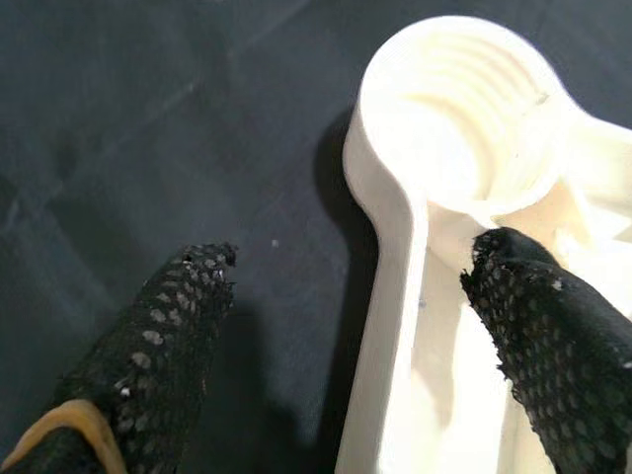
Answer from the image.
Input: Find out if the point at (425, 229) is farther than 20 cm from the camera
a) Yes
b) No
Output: b
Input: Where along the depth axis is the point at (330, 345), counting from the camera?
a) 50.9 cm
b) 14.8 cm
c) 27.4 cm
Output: b
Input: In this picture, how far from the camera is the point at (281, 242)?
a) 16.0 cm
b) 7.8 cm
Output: a
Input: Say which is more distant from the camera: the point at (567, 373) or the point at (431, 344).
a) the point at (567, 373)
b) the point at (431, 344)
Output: b
